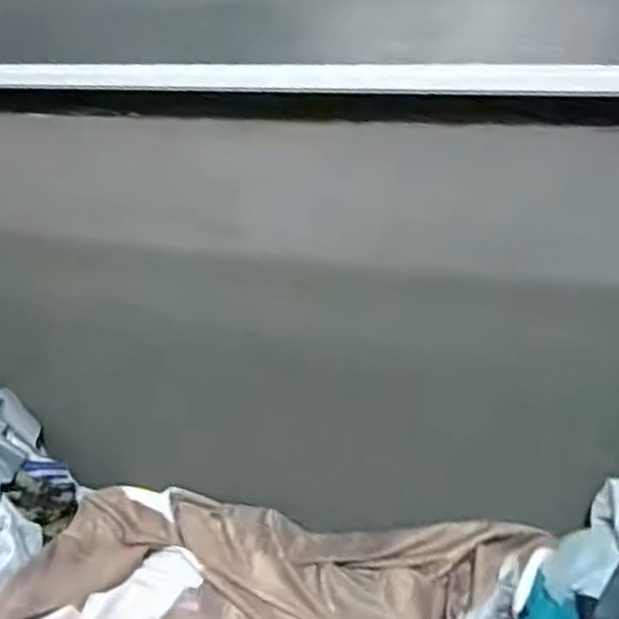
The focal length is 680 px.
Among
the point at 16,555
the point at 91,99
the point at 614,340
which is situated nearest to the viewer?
the point at 16,555

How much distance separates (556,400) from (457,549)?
0.267 meters

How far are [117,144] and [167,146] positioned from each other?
0.263 feet

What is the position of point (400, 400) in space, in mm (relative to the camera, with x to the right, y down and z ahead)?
(128, 136, 1090)

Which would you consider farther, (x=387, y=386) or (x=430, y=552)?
(x=387, y=386)

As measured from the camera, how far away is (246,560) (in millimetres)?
886

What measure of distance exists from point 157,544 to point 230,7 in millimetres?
856

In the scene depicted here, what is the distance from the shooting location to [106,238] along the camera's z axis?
1089mm

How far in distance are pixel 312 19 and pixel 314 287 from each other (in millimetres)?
424

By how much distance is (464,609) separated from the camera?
0.827 m

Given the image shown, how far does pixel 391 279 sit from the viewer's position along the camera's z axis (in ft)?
3.568

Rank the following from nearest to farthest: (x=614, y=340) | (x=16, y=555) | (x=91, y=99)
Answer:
1. (x=16, y=555)
2. (x=614, y=340)
3. (x=91, y=99)

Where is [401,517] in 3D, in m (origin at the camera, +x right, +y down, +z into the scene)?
(0.128, 0.313, 1.090)

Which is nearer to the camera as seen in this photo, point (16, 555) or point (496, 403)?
point (16, 555)

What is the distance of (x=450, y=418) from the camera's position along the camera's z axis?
3.546 ft

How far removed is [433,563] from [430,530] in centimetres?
4.2

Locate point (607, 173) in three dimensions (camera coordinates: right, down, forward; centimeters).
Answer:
(36.8, -17.6, 94.8)

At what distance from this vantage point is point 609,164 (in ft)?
3.100

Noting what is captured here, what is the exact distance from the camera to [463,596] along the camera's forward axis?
0.840 m

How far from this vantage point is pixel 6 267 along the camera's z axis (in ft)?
3.567

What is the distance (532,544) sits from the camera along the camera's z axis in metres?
0.876

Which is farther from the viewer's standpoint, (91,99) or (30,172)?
(91,99)

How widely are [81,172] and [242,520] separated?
0.590 m
